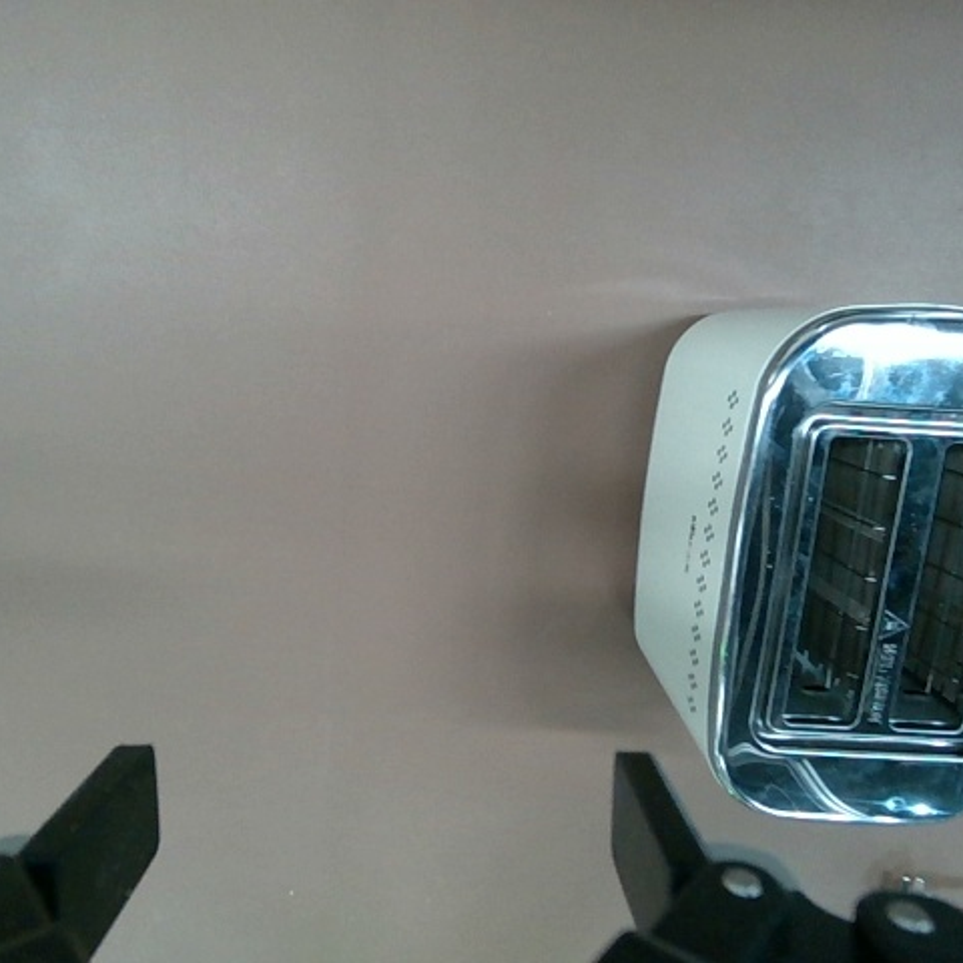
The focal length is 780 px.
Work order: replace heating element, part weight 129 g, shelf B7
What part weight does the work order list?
129 g
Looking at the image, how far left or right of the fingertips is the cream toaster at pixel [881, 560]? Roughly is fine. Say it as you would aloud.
Right: two hundred eleven millimetres
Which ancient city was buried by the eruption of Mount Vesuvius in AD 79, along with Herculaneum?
Pompeii was buried by that eruption.
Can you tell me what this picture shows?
It shows a two-slot toaster with a shiny metal top, partly cut off at the right, on a plain greyish-brown surface with two black gripper fingers below.
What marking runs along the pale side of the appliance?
A row of small dark dotted marks
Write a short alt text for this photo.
A cream and chrome toaster sits on a plain surface, with dark gripper fingers at the bottom of the view.
